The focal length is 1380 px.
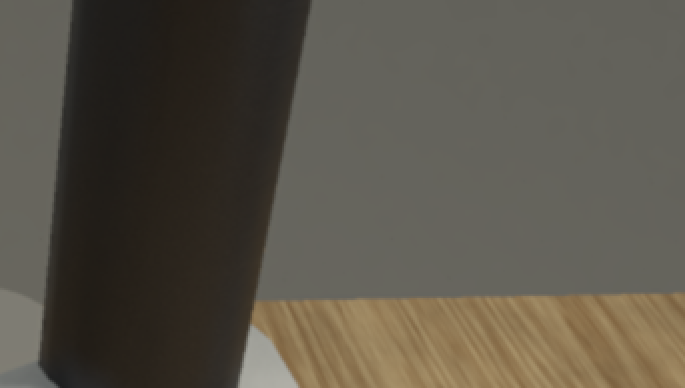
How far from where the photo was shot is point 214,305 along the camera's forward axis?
46.7 centimetres

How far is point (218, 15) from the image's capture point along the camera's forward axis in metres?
0.411

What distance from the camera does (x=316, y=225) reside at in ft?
7.046

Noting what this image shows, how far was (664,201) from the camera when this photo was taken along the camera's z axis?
251.9cm

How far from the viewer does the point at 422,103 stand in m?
2.595

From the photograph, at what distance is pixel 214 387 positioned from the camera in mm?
487

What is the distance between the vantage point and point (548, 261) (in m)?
2.237
